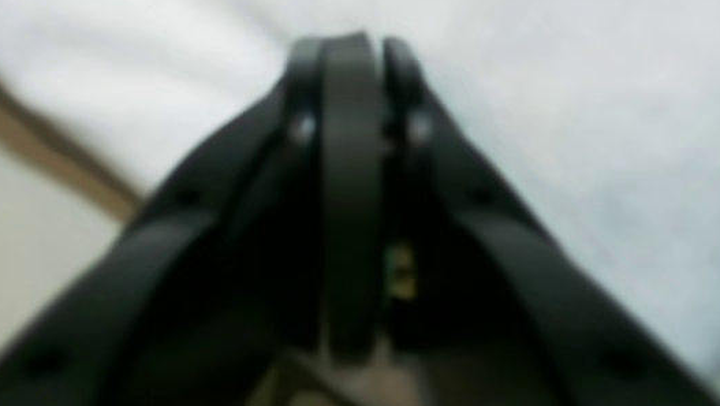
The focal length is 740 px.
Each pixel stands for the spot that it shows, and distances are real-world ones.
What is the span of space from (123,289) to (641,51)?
0.366 feet

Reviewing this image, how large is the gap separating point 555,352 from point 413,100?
0.154ft

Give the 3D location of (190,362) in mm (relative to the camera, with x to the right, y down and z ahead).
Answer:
(-18, 16, 79)

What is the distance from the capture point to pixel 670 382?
0.209ft

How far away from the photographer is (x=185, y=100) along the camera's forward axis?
0.430 ft

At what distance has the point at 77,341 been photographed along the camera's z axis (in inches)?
2.55

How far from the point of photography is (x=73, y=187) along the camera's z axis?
0.14 meters

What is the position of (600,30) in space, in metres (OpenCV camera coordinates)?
(0.047, -0.034, 0.143)

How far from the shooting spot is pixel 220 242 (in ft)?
0.27

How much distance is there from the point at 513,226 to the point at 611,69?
0.240 ft

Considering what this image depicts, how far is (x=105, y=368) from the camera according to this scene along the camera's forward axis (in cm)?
6.2

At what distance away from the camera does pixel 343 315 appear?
102 mm

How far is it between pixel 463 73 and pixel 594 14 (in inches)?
1.12

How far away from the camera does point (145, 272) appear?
0.07 meters

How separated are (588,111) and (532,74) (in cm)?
1.3

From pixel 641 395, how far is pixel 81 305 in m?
0.05

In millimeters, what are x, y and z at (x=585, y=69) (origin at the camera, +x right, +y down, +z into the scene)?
(43, -26, 143)

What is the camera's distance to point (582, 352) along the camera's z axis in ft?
0.22
